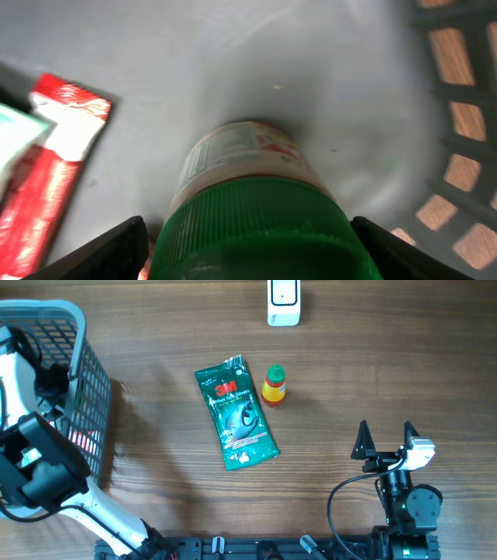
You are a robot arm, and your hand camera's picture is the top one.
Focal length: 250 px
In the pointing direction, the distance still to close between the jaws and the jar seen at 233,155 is 0.009 m.
